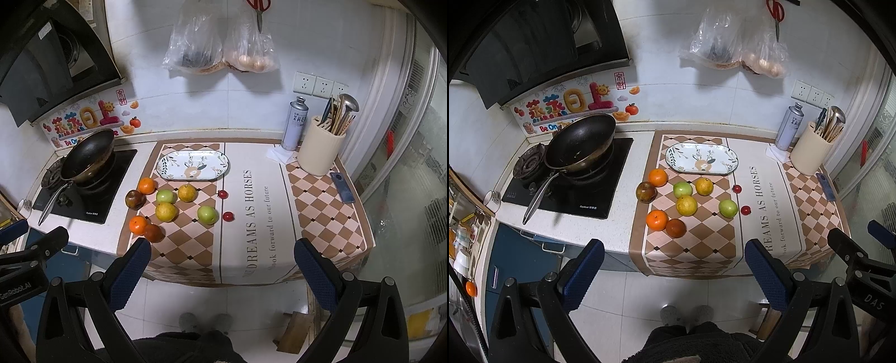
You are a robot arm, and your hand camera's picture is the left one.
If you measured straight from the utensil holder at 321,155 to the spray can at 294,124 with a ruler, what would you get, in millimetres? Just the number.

167

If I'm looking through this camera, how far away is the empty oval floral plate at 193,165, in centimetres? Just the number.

66.9

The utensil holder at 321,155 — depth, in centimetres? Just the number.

55.3

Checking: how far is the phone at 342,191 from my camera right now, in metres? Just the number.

0.567

